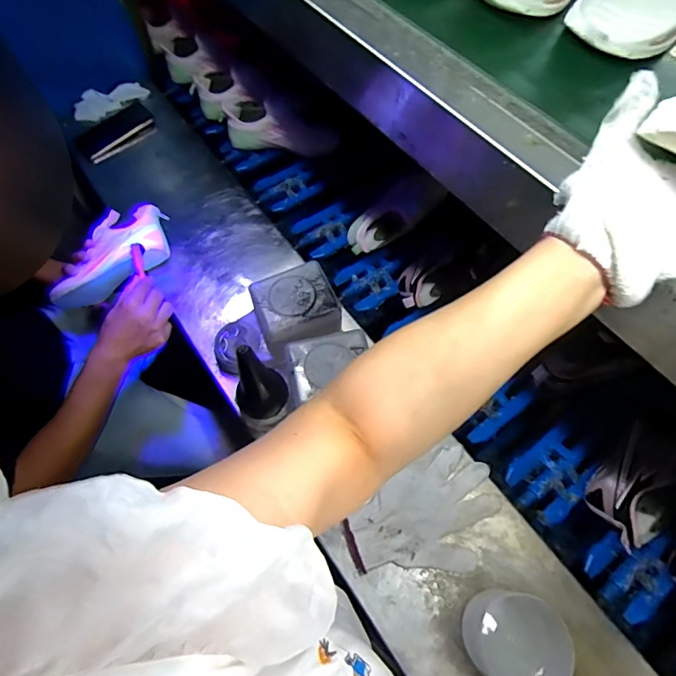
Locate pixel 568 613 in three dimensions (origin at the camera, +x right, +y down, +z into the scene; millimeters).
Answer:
(282, 337, 557)

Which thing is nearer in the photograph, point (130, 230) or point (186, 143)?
point (130, 230)

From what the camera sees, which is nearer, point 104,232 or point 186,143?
point 104,232

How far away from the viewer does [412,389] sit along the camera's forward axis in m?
0.281

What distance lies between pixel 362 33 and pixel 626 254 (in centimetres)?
32.8

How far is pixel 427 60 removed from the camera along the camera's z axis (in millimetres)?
415

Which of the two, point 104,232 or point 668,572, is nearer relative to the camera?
point 668,572

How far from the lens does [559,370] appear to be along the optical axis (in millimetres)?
652

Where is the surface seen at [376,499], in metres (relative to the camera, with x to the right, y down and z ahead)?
(0.049, 0.213, 0.589)

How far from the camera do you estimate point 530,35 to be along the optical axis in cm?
46.0

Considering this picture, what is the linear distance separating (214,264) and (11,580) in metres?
0.697

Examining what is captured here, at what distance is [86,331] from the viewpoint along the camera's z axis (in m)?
0.876

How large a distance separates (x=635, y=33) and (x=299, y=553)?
19.92 inches

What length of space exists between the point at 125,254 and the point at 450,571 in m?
0.673

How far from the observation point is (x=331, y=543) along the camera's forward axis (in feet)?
1.906

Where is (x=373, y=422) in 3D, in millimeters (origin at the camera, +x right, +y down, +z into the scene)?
(22, 53, 280)

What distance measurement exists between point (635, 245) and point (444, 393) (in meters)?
0.149

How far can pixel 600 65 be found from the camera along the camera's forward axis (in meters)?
0.434

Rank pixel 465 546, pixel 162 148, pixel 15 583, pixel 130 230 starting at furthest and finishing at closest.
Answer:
pixel 162 148 → pixel 130 230 → pixel 465 546 → pixel 15 583

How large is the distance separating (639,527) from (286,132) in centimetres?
88.1

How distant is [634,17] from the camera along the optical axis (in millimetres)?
409

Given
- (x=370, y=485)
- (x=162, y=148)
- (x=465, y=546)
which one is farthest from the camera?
(x=162, y=148)

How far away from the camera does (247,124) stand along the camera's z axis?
870 millimetres
